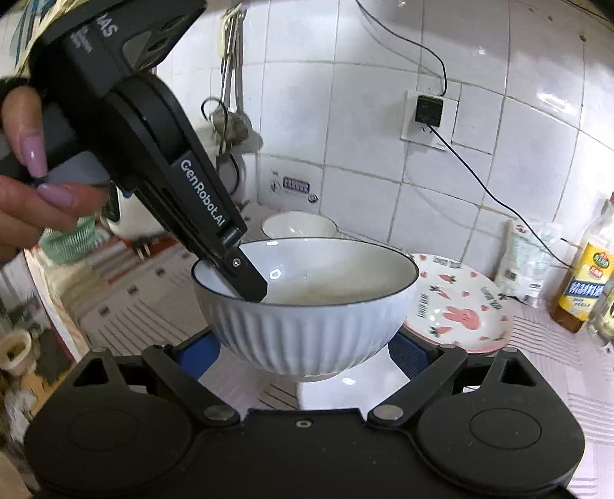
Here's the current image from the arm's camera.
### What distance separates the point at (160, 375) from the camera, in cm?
6.6

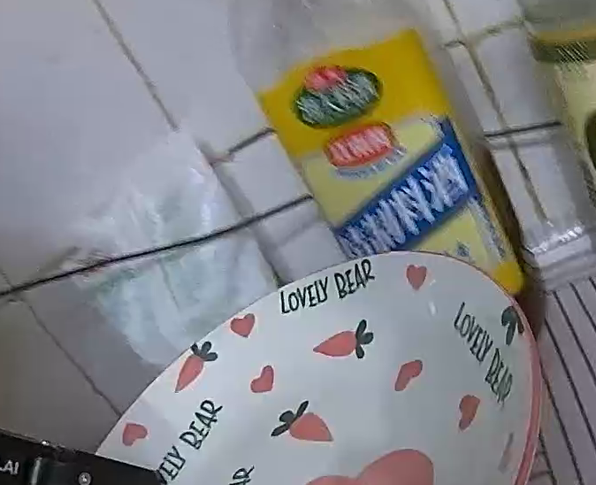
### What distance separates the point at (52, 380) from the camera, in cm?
42.2

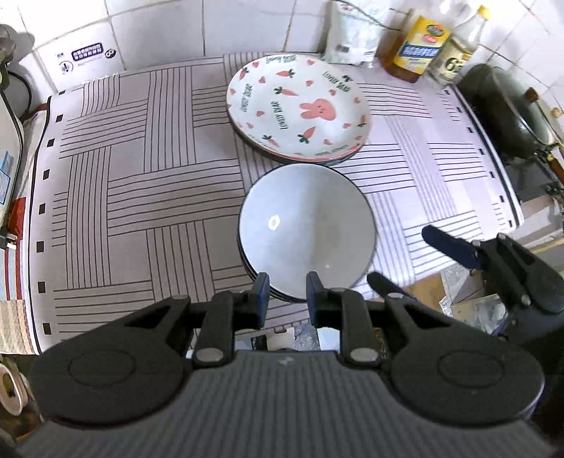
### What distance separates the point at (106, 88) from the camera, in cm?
33.2

